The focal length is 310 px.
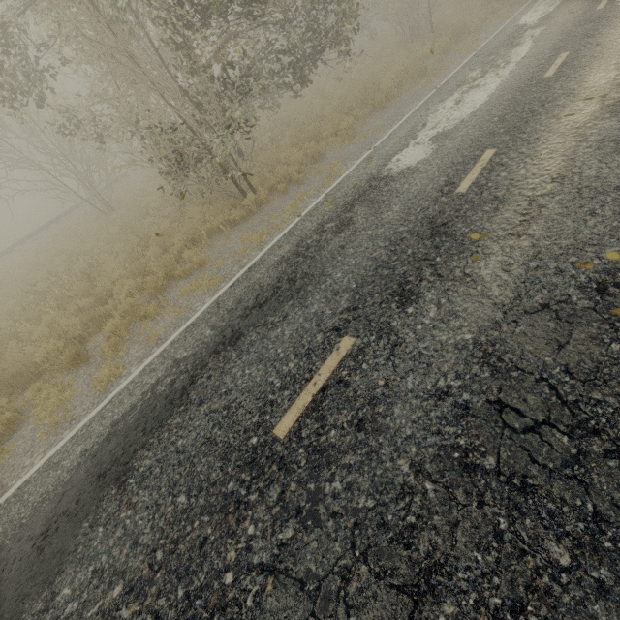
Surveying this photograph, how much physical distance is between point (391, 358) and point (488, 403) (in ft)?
3.47

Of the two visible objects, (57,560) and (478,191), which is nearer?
(57,560)

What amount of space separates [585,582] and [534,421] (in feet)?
3.42

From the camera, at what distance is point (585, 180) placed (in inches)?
174

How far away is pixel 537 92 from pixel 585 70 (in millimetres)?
1028

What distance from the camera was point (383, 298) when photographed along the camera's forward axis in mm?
4332

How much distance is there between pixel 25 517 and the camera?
4238 millimetres

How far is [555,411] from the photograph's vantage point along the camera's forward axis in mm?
2633

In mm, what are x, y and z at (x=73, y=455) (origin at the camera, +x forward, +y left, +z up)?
(4773, 3647, -2245)

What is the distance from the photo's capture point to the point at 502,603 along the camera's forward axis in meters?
2.01

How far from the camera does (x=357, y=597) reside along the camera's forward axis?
2287mm

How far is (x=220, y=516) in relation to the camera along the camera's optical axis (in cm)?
309

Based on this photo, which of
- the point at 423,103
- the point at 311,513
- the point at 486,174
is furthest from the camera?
the point at 423,103

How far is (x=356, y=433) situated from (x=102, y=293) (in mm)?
9335

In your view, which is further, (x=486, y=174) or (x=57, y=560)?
(x=486, y=174)

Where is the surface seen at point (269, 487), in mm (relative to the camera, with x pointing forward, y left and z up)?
(3105, 403, -1781)

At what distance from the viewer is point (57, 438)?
218 inches

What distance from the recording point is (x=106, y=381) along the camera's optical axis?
6.15 meters

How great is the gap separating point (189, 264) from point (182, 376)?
4.19 meters

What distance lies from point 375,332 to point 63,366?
7.66 metres

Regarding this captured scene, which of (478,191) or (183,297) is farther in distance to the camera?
(183,297)

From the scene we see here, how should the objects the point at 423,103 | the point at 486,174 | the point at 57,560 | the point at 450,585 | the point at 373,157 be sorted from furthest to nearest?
1. the point at 423,103
2. the point at 373,157
3. the point at 486,174
4. the point at 57,560
5. the point at 450,585

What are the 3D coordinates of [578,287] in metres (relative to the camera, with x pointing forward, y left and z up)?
(3.33, -2.89, 0.24)
